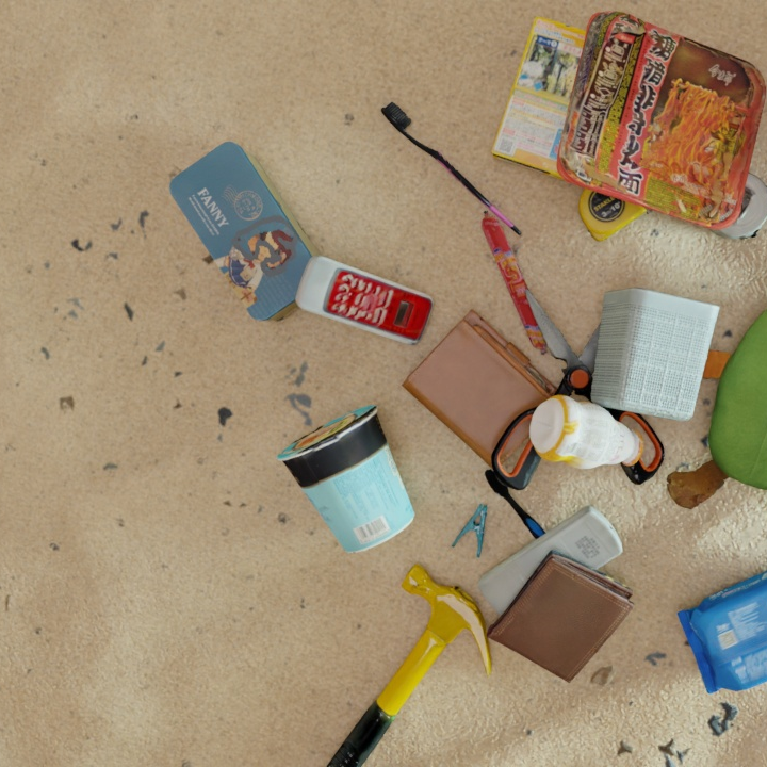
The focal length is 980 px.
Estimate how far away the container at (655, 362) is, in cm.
92.6
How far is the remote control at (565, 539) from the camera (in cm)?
98.5
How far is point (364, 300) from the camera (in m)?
0.953
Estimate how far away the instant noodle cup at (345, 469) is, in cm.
97.4
